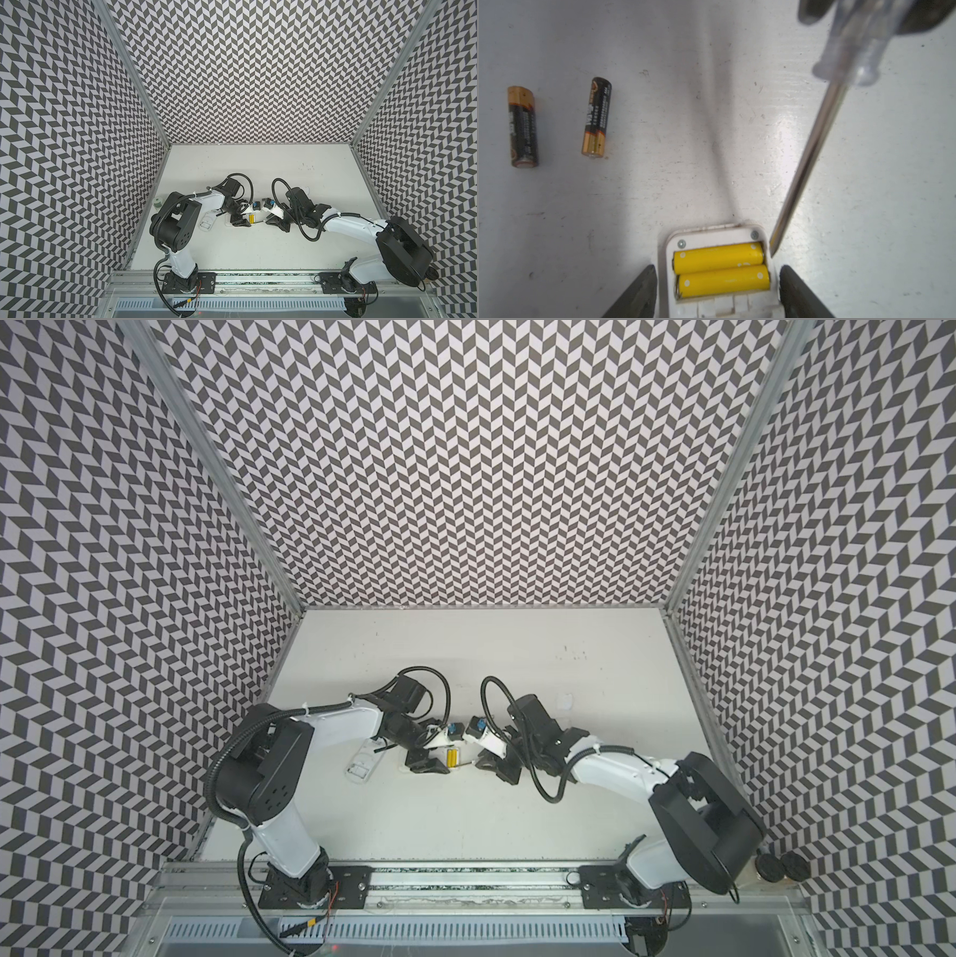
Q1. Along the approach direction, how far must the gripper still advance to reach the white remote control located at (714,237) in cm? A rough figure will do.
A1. 1 cm.

